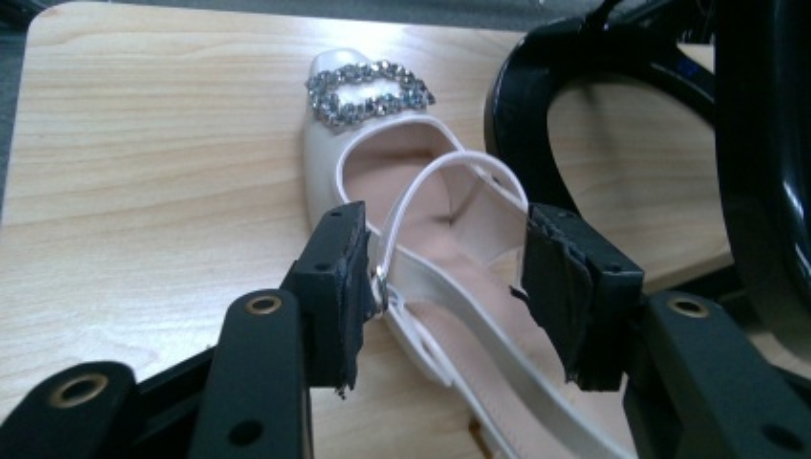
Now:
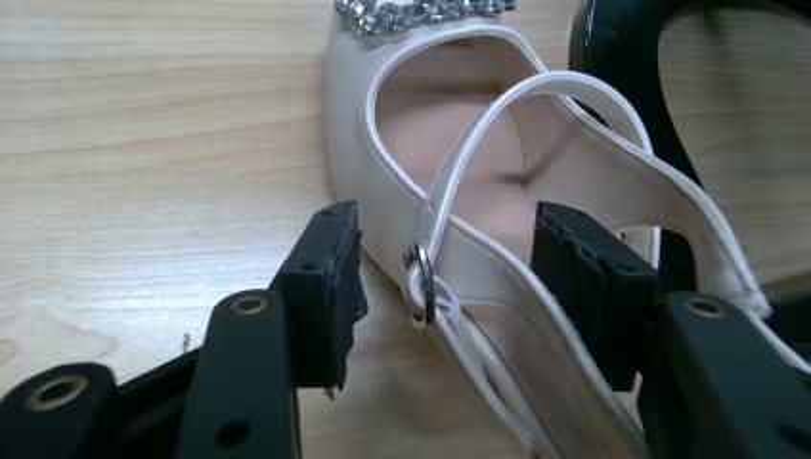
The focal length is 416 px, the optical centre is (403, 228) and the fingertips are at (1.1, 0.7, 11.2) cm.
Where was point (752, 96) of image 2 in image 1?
[620, 149]
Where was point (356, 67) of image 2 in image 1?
[327, 147]
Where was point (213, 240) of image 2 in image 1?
[223, 274]
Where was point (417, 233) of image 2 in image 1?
[374, 261]
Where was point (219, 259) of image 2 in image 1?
[229, 288]
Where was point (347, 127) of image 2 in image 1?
[321, 188]
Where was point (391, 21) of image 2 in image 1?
[350, 117]
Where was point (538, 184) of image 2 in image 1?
[460, 222]
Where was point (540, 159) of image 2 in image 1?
[460, 204]
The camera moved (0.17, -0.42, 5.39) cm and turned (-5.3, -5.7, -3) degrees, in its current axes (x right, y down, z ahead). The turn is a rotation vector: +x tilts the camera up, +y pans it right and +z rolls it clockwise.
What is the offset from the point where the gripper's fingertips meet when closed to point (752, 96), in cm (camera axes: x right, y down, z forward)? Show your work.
Match in image 1: (620, 149)
Lens distortion: small
With the camera's turn undone = (620, 149) rotated by (5.3, 5.7, 3) degrees = (687, 116)
Disparity in x = 687 − 752 = -65 px
Pixels from centre = 687 − 403 = 284 px
Depth = (focal length × move right − pixels from centre × move ahead) / disparity = (416 × 0.17 − 284 × 5.39) / (-65) = (70.72 − 1530.76) / (-65) = -1460.04 / (-65) = 22.5 cm
Right of the camera ≈ 19.1 cm
Down from the camera ≈ -7.2 cm
Offset = (right, down, depth) − fingertips = (19.1, -7.2, 22.5) − (1.1, 0.7, 11.2) = (18.0, -7.9, 11.3) cm
Between the fingers? no
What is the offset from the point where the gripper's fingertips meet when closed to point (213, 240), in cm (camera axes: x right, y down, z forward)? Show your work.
Match in image 1: (223, 274)
Lens distortion: small
With the camera's turn undone = (223, 274) rotated by (5.3, 5.7, 3) degrees = (270, 226)
Disparity in x = 270 − 213 = 57 px
Pixels from centre = 270 − 403 = -133 px
Depth = (focal length × move right − pixels from centre × move ahead) / disparity = (416 × 0.17 − (-133) × 5.39) / 57 = (70.72 − (-716.87)) / 57 = 787.59 / 57 = 13.8 cm
Right of the camera = (x − centre x) × depth / focal length = (213 − 403) × 13.8 / 416 = -6.3 cm
Down from the camera = (y − centre y) × depth / focal length = (240 − 228) × 13.8 / 416 = 0.4 cm
Offset = (right, down, depth) − fingertips = (-6.3, 0.4, 13.8) − (1.1, 0.7, 11.2) = (-7.4, -0.3, 2.6) cm
Between the fingers? no
